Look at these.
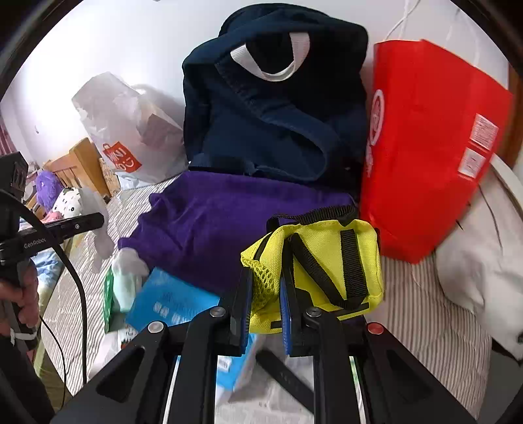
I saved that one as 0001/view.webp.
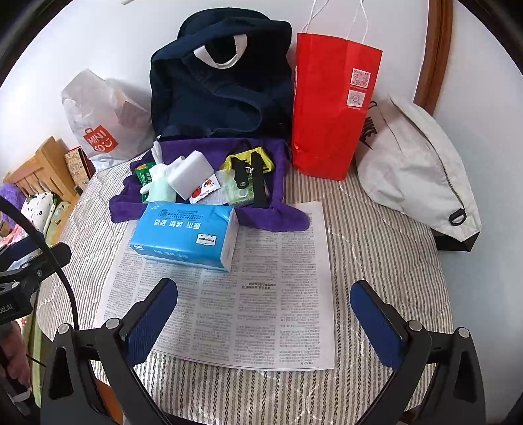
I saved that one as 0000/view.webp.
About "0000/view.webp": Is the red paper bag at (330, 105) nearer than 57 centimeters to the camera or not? Yes
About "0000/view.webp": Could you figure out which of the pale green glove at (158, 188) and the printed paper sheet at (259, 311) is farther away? The pale green glove
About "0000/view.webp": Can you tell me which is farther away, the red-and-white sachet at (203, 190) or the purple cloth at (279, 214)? The red-and-white sachet
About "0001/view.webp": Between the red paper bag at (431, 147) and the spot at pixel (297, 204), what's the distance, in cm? Approx. 22.5 centimeters
